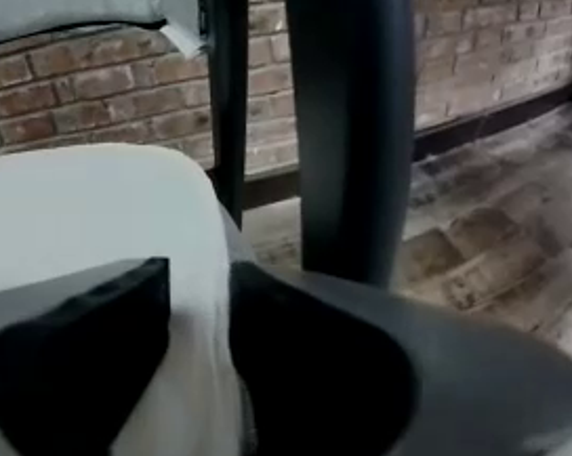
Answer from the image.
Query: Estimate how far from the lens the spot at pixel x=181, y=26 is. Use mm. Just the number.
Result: 165
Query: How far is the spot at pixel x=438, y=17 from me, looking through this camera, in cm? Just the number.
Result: 60.2
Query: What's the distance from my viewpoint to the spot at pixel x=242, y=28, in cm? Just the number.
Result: 13.7
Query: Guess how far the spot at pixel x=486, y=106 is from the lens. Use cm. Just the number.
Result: 88.7
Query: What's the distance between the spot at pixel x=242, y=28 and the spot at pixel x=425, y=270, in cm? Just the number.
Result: 66.6
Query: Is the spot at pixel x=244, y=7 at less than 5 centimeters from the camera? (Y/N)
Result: N
